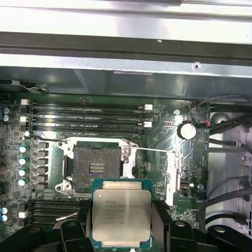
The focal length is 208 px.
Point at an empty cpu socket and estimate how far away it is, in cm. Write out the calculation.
Location: (96, 165)
Edge pixels: (73, 169), (119, 170)
Size in the image = sqrt((119 - 73)**2 + (170 - 169)**2) = 46 px
Physical size ~ 5.8 cm
Distance = focal length * physical size / size in the image = 208 * 5.8 / 46 = 26.2 cm
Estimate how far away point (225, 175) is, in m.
0.283
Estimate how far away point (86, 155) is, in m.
0.261
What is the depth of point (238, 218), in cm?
27.7
